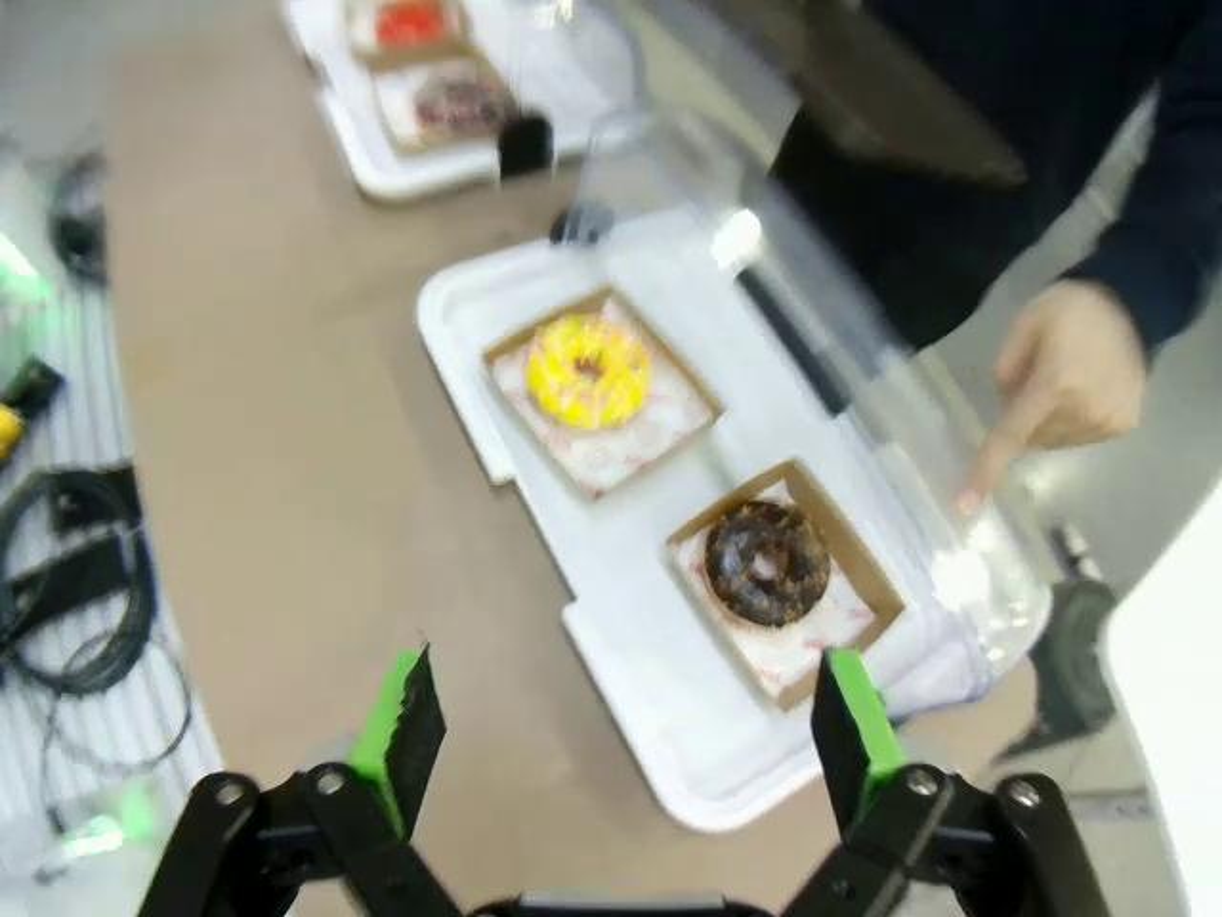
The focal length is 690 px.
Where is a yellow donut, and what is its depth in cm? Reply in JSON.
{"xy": [587, 363], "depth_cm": 50.6}
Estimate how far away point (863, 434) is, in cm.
33.2
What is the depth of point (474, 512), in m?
0.479
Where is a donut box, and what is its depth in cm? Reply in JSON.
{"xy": [860, 606], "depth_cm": 49.5}
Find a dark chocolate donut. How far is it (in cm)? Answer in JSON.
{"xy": [766, 554], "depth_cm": 46.9}
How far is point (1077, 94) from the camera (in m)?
0.406
